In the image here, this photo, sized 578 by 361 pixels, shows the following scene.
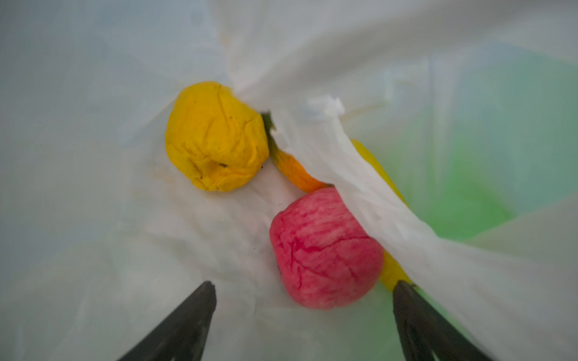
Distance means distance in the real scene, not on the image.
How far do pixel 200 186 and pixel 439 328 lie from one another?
0.16m

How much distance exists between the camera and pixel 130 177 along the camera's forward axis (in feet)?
0.57

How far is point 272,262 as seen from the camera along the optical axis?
16.2 cm

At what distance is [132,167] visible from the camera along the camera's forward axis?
7.05 inches

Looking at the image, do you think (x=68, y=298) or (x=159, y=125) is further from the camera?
(x=159, y=125)

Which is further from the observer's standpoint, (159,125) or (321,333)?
(159,125)

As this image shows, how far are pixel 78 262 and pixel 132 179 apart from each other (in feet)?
0.20

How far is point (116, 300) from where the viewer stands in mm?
140

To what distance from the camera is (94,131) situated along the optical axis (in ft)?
0.61

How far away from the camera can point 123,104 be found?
0.666ft

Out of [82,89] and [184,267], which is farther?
[82,89]

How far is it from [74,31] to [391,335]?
40.7 centimetres

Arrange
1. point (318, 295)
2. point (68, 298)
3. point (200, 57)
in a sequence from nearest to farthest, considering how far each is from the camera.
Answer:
point (318, 295)
point (68, 298)
point (200, 57)

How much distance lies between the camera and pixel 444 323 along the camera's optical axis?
6.7cm

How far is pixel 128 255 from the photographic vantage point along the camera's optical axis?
0.496 ft

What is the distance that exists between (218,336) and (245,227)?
6.8 centimetres

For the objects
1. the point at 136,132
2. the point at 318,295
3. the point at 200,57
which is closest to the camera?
the point at 318,295

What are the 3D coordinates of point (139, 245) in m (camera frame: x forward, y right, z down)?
(0.155, -0.105, 0.043)

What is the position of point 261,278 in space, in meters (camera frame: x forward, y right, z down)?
(0.157, -0.020, 0.069)

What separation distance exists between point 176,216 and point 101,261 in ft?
0.16

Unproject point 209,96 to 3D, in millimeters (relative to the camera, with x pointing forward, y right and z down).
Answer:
(138, -52, -53)

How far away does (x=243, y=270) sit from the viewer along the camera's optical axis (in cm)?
15.7

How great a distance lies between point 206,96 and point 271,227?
92mm
